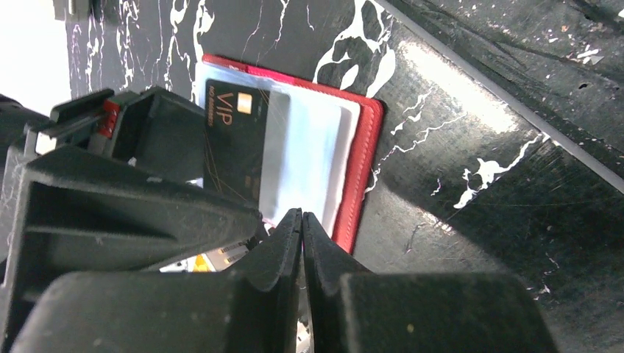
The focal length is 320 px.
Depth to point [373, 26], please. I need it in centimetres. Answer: About 14.7 cm.
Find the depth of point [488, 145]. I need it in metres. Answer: About 0.125 m.
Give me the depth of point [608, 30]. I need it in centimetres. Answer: About 9.9 cm.
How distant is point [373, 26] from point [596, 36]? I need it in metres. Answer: About 0.081 m.
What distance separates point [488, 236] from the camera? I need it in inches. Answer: About 5.2 in.
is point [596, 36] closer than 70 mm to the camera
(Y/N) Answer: N.
